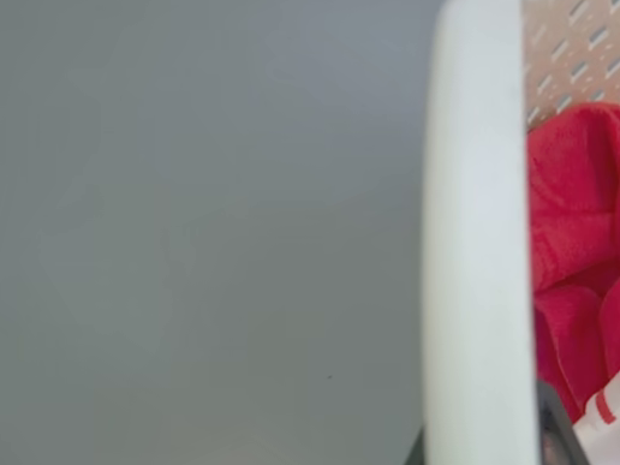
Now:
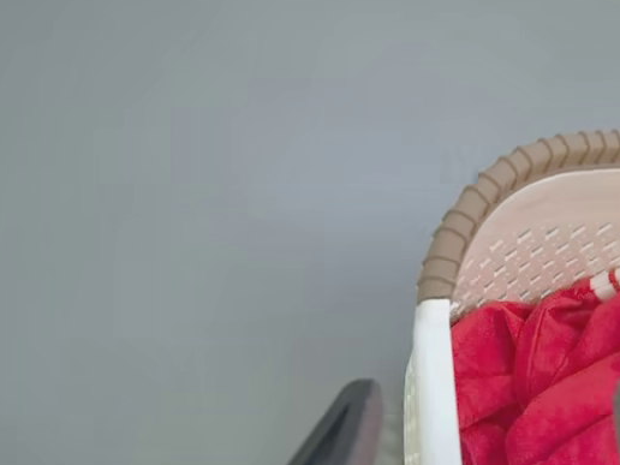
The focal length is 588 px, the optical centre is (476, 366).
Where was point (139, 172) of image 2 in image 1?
[116, 45]
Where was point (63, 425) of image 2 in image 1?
[87, 232]
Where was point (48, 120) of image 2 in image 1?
[46, 10]
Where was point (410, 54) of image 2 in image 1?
out of view
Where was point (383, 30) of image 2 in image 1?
out of view
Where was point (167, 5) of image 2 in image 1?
out of view
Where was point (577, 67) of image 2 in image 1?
out of view
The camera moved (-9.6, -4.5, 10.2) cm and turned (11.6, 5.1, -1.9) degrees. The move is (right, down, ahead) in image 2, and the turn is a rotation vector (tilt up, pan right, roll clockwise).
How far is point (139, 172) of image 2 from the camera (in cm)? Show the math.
Match in image 1: (116, 45)
Lens distortion: too large to triangulate
Depth by eye ~ 27.0 cm
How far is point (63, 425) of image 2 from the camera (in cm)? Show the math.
Match in image 1: (87, 232)
Lens distortion: too large to triangulate
Depth by eye ~ 23.9 cm
